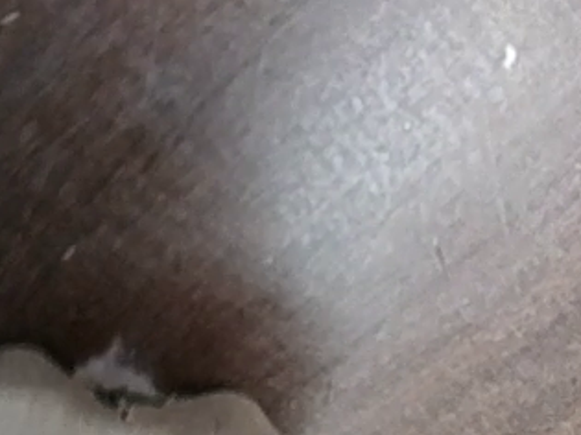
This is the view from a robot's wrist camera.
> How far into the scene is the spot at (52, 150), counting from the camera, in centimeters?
Around 10.0 cm.
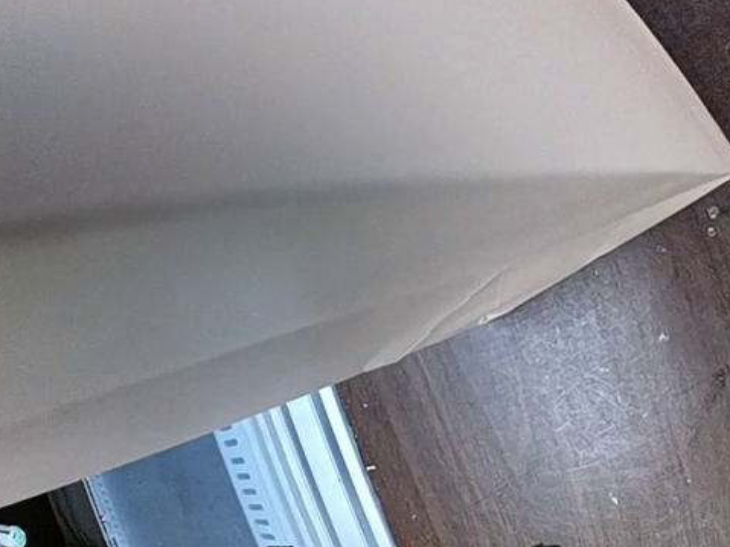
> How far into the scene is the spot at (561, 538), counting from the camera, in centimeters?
Around 17.8 cm.
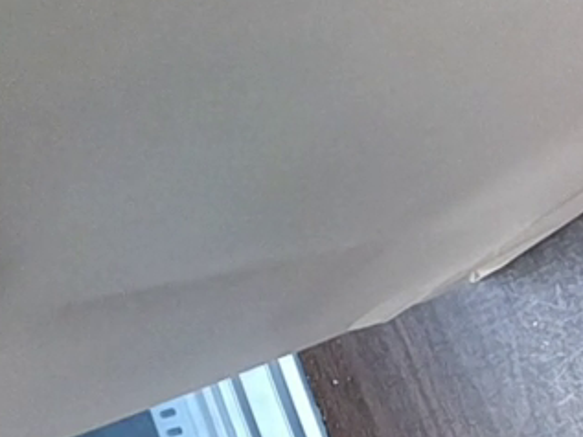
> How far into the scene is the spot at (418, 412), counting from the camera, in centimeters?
Around 22.0 cm.
